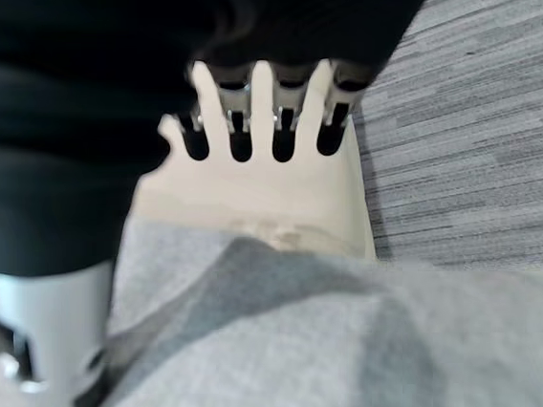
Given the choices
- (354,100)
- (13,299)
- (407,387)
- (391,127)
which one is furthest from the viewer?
(391,127)

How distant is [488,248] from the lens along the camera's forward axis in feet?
1.592

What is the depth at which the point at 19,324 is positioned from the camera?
2.45 inches

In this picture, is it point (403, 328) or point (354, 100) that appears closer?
point (403, 328)

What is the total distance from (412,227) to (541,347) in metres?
0.478

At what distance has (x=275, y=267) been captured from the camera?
4.71 inches

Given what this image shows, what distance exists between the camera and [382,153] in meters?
0.667

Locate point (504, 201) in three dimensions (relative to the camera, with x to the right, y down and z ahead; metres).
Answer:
(0.389, -0.004, 0.514)

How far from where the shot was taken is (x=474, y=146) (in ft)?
1.925

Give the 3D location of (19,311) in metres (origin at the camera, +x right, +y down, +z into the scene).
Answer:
(-0.052, 0.022, 0.061)

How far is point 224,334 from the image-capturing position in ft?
0.318

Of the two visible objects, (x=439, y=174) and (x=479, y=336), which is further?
(x=439, y=174)

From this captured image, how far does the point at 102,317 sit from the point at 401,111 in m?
0.760

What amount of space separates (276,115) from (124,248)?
98mm

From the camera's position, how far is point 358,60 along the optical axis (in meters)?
0.085

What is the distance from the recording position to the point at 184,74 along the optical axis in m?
0.057

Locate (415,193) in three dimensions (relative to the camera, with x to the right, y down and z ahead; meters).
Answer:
(0.275, -0.019, 0.584)

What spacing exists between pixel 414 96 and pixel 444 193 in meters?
0.280

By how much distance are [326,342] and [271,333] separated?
0.017 m

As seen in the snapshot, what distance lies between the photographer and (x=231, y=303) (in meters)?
0.106

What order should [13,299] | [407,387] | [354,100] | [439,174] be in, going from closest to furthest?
[13,299]
[407,387]
[354,100]
[439,174]

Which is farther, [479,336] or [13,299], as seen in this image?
[479,336]
